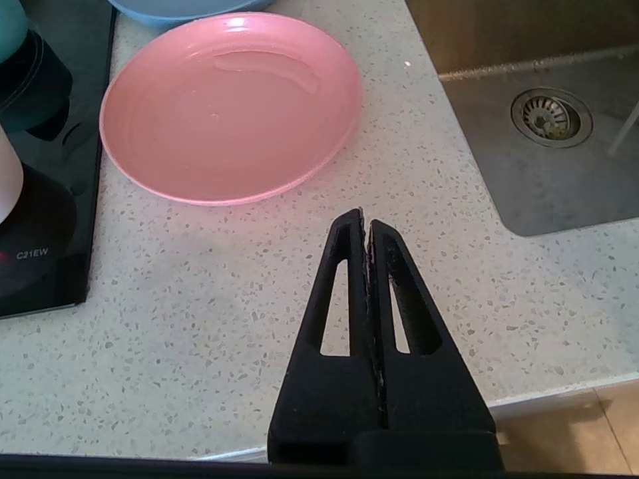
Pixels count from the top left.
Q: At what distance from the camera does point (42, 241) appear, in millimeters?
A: 301 millimeters
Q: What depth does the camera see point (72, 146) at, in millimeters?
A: 343 millimeters
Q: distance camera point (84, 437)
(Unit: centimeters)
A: 23.8 centimeters
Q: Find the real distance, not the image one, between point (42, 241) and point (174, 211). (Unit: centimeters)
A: 9.4 centimeters
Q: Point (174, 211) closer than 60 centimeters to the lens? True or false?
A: true
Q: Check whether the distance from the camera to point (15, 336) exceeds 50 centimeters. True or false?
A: false
